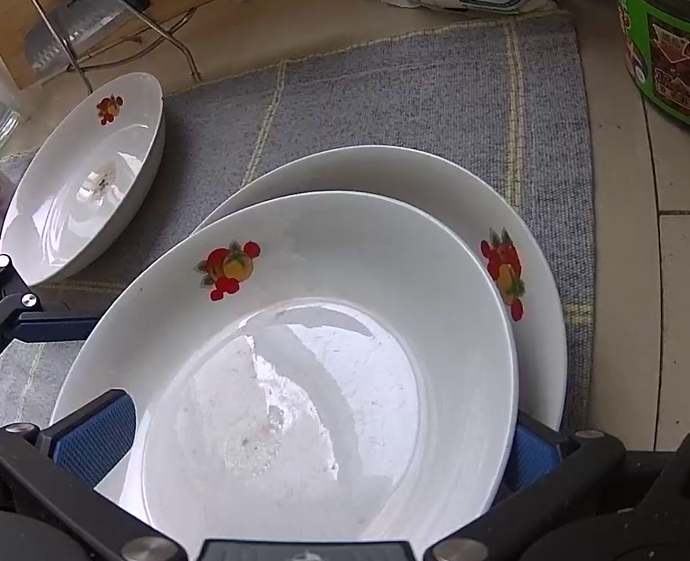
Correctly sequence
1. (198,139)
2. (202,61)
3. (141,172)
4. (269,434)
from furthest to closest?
(202,61) → (198,139) → (141,172) → (269,434)

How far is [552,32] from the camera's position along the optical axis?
22.7 cm

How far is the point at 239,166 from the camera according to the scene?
0.293 m

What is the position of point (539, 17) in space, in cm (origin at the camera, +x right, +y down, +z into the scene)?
(10.2, -13.3, 23.4)

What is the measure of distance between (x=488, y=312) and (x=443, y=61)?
17.8cm

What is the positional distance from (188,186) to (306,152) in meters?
0.085

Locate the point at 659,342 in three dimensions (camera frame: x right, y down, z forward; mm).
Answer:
(107, 21, 155)

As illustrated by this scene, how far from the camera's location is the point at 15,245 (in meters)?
0.350

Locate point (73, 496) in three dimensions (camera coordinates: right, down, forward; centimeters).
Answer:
(-3.9, 3.2, 6.4)

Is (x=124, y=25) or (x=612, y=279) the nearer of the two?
(x=612, y=279)

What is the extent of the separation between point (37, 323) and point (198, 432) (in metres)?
0.096

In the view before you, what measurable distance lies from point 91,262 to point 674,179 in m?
0.318

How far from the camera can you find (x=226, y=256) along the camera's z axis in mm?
183

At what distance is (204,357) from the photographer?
0.612ft

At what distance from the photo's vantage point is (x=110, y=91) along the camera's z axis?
0.371 meters

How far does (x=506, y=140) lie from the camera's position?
0.216m

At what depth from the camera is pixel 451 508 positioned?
0.377ft

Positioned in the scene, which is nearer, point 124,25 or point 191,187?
point 191,187

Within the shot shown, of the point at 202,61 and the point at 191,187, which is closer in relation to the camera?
the point at 191,187

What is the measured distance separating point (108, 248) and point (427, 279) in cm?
25.1

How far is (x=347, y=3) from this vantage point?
1.062 feet

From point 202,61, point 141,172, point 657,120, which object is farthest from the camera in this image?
point 202,61

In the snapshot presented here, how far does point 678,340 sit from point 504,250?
0.070 meters
